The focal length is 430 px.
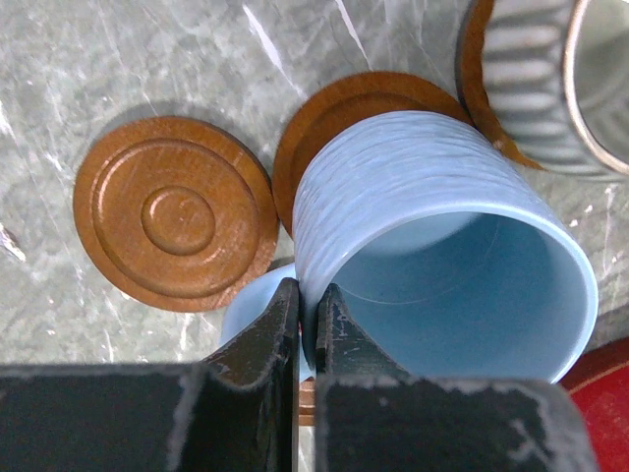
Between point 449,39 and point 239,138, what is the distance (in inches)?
4.53

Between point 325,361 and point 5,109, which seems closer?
point 325,361

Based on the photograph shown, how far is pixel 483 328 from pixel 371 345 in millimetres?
104

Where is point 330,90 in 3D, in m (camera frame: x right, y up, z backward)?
(0.008, 0.069, -0.202)

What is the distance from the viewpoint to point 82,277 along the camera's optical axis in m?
0.258

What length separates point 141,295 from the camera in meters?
0.247

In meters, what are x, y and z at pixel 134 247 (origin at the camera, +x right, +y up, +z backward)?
(-0.100, -0.006, -0.239)

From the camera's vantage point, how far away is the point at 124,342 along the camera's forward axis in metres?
0.273

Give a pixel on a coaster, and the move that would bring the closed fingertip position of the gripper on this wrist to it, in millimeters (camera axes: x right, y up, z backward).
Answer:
(339, 98), offset (12, 84, -54)

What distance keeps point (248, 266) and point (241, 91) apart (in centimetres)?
9.2

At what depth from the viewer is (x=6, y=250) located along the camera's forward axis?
0.832ft

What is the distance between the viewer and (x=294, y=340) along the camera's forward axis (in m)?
0.092

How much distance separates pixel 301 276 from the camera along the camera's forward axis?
0.441 feet

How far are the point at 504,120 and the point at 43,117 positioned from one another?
22.6cm

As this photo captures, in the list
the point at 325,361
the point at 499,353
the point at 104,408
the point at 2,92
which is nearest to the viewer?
the point at 104,408

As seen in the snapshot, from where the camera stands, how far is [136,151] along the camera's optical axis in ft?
0.715

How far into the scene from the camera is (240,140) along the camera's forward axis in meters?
0.224

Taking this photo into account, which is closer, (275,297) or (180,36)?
(275,297)
